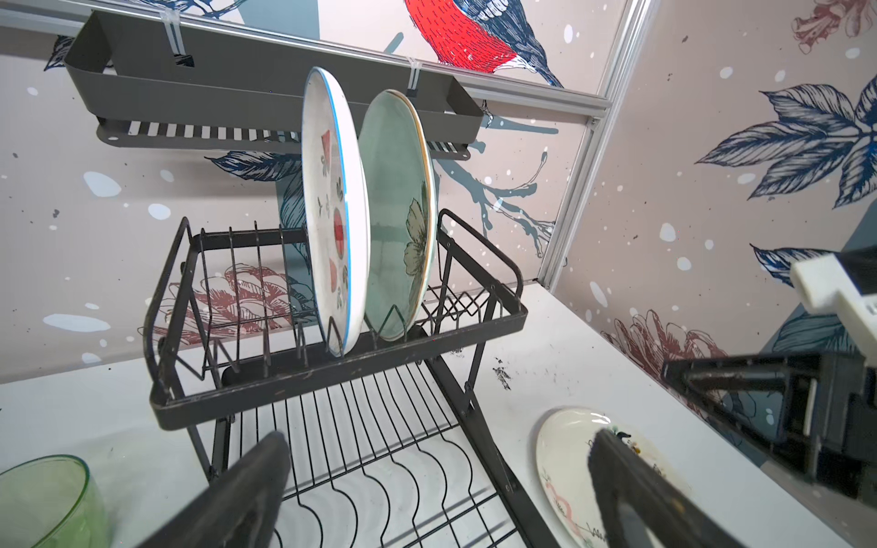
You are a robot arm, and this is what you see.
Determine whether the pale green flower plate located at (406, 155) lies to the left or right of the gripper fingers in image coordinates. Format: JSON
Answer:
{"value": "left"}
In the photo, does the white plate located at (324, 164) sit to the right or to the left of the fingertips? Format: JSON
Answer:
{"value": "left"}
In which vertical direction within the image would the gripper move away from the white plate located at (324, 164)? Format: JSON
Answer:
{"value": "down"}
